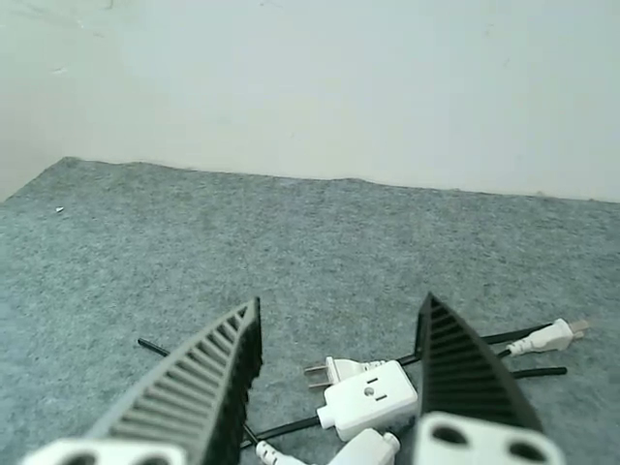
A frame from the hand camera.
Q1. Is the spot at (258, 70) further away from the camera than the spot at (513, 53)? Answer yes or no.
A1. yes

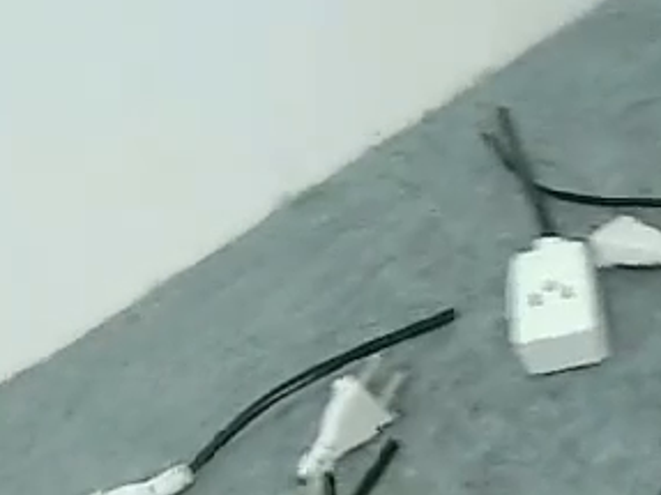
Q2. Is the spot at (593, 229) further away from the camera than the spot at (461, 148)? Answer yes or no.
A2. no

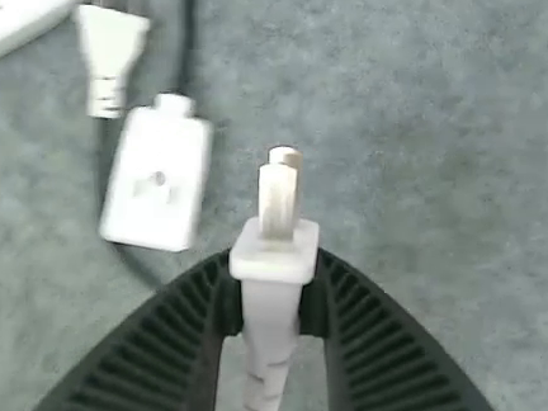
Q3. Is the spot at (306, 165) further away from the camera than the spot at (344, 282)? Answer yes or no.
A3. yes

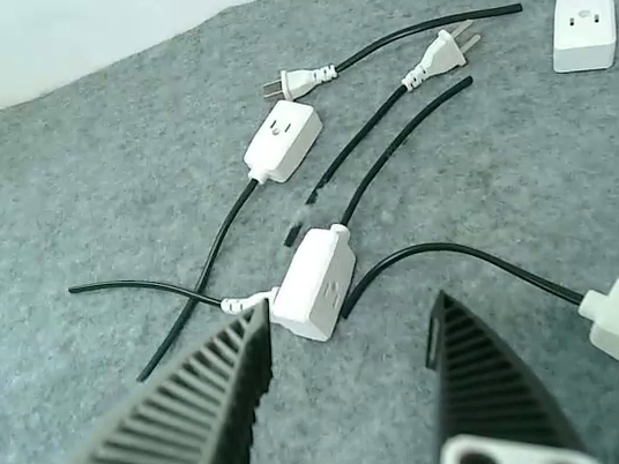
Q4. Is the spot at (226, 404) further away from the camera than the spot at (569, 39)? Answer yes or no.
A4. no

